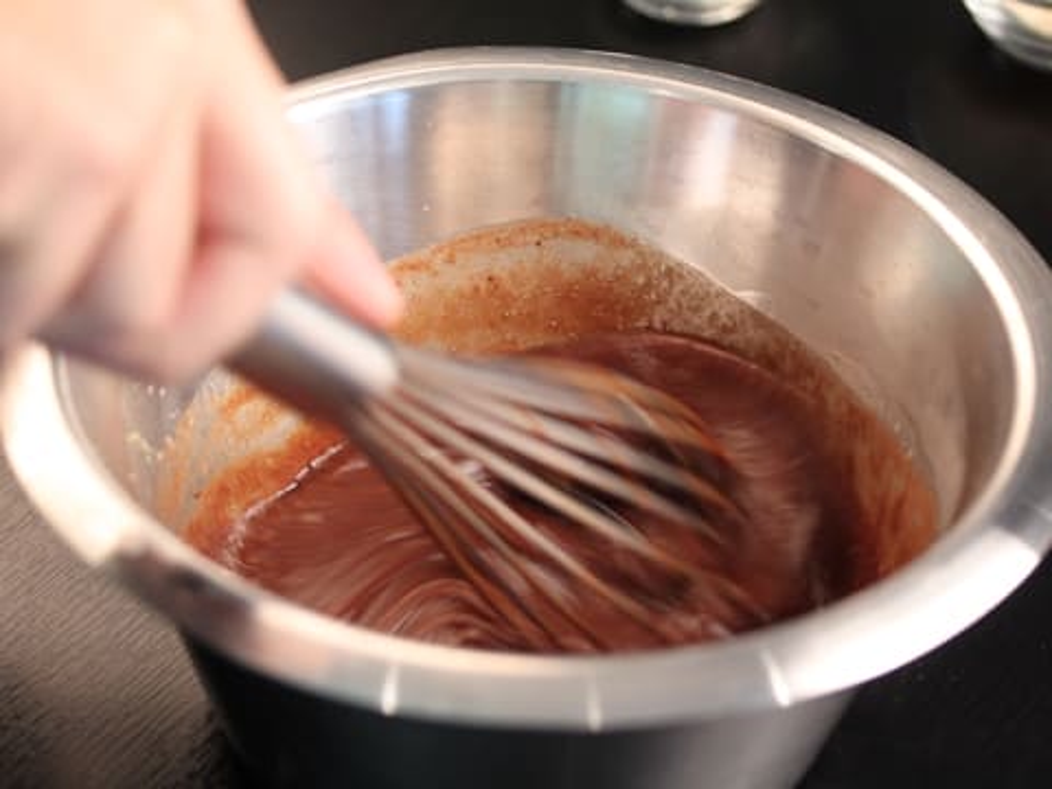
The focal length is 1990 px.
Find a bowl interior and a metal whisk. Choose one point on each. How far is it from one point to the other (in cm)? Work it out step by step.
Bowl interior: pixel (713, 218), depth: about 49.6 cm
Metal whisk: pixel (513, 446), depth: about 42.3 cm
Difference across the image: about 7.4 cm
Depth difference = 49.6 - 42.3 = 7.3 cm
Straight-line distance = sqrt(difference across the image^2 + depth difference^2) = sqrt(7.4^2 + 7.3^2) = 10.4 cm
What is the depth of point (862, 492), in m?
0.473
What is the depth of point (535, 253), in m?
0.514
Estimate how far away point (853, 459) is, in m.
0.480
